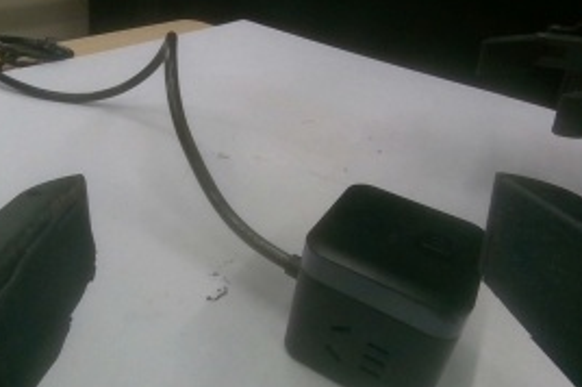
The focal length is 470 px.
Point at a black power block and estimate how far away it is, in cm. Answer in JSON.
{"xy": [389, 275], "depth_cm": 15.9}
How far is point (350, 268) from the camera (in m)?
0.162
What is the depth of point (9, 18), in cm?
146.3
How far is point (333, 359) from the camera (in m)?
0.180
